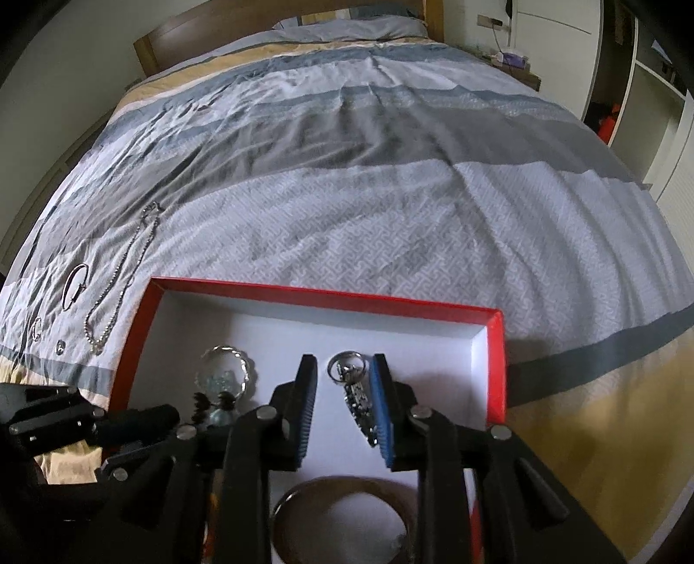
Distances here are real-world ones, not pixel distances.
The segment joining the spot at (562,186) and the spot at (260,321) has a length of 28.9 centimeters.
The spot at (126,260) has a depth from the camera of 21.2 centimeters.
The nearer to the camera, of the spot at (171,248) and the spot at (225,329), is the spot at (225,329).
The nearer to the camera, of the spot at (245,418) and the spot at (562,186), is the spot at (245,418).
